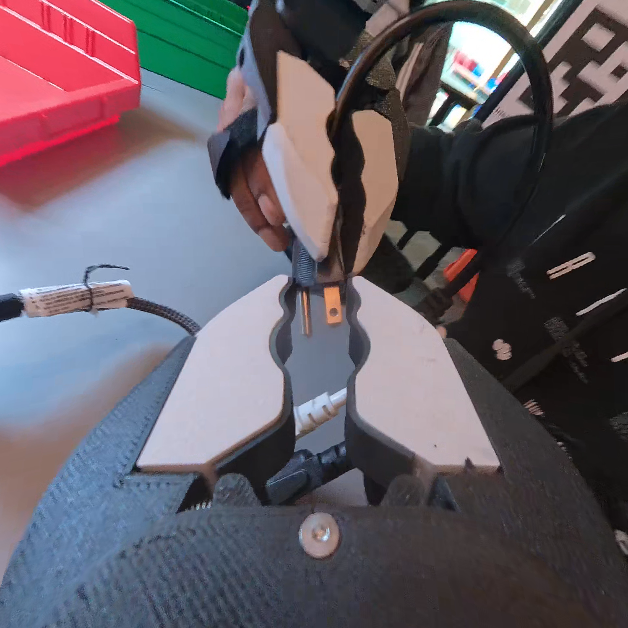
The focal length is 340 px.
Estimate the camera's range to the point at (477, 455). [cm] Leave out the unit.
6.5
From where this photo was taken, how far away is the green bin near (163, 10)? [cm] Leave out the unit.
46.2
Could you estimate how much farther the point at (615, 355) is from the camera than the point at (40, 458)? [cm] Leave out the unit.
4.9
